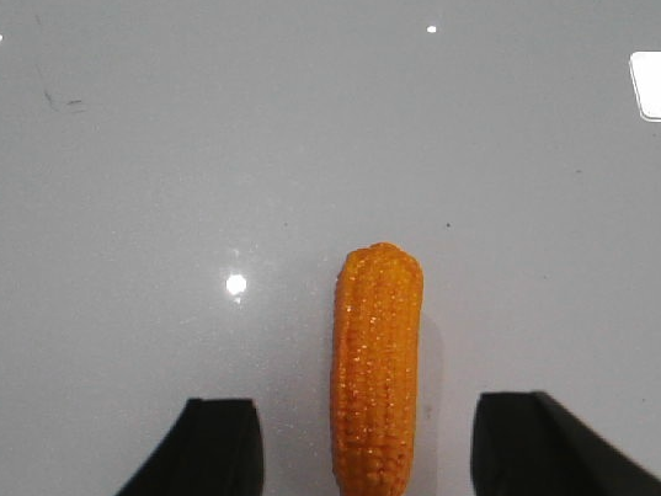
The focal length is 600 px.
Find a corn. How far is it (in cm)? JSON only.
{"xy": [379, 281], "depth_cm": 29.7}
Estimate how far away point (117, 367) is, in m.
0.32
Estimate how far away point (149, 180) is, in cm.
39.1
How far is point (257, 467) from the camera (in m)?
0.11
